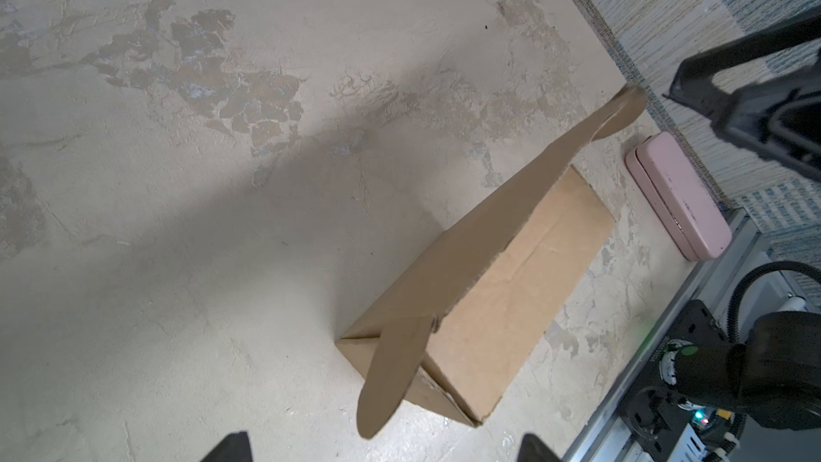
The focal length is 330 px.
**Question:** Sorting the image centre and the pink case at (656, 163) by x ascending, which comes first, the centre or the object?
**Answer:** The centre

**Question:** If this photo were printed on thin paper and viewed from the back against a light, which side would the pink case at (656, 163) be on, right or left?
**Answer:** Left

